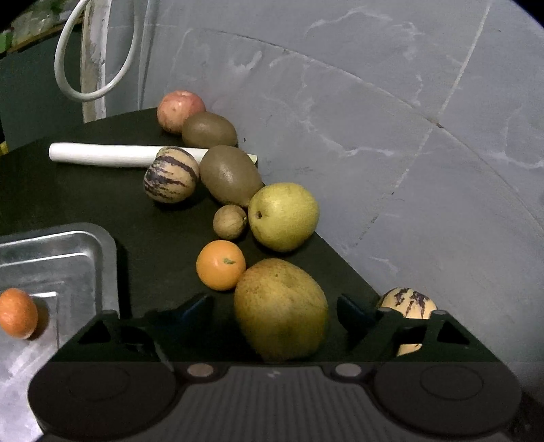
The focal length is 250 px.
- Is the surface at 412,296 less than 26 cm away from where the picture was taken? (yes/no)
= yes
- Find the depth of the surface at 360,46. Give it in centimeters.
= 14.1
- By what amount is the surface at 177,102 deeper than the surface at 246,335 (centimeters)?
= 13.9
- i need the depth for the surface at 439,156
Give it in centimeters.
= 13.8
- camera to the surface at 69,284 distance pls
Give it in centimeters.
= 13.7
- what depth is the surface at 358,148 at
Give it in centimeters.
= 18.3
- Estimate how far the surface at 360,46 lies from the surface at 412,296 in the physical scene. Give it in centimeters.
= 19.0
